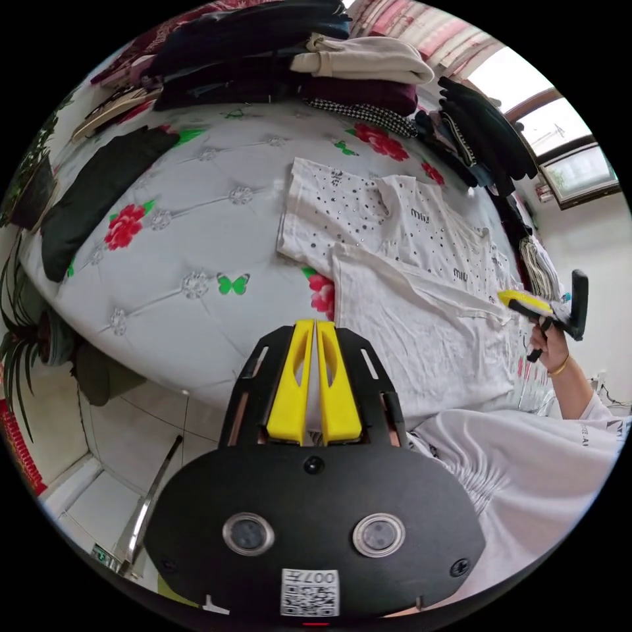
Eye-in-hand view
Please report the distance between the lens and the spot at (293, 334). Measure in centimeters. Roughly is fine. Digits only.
11

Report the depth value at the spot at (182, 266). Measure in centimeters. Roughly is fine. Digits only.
18

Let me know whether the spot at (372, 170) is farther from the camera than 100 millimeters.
yes

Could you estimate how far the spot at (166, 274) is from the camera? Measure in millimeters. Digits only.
173

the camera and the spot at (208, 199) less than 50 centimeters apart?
yes

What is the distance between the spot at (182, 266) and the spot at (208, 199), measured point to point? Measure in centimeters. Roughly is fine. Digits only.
10

